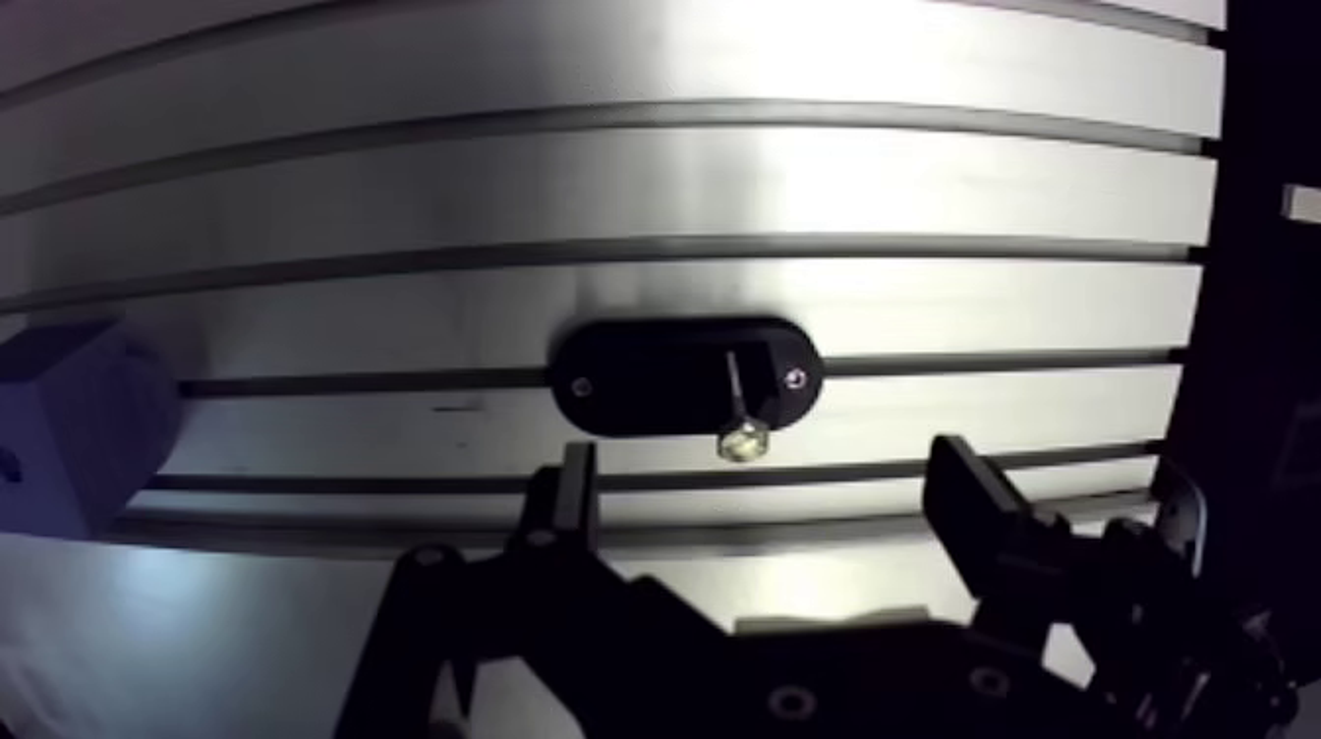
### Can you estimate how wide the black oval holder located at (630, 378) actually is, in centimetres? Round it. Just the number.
4

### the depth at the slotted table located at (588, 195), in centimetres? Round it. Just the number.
27

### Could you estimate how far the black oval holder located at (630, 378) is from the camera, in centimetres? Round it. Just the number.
28

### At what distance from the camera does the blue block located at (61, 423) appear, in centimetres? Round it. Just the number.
24

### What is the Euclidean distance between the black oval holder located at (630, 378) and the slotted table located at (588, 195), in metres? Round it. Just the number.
0.07

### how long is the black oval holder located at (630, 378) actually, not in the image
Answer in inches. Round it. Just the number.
4

